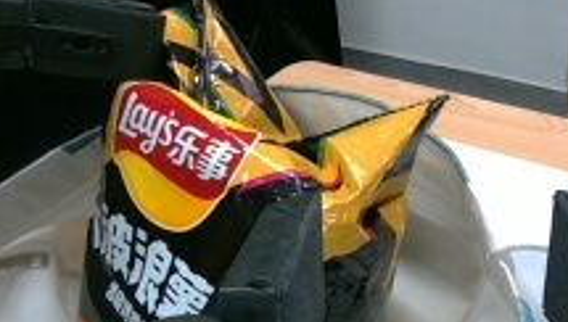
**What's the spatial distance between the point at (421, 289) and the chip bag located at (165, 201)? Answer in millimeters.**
From the point at (421, 289) to the chip bag located at (165, 201) it is 130 millimeters.

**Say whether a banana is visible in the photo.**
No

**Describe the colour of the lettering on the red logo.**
White

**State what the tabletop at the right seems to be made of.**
The tabletop seems to be made of light wood or a wood-look material, with a white area on it.

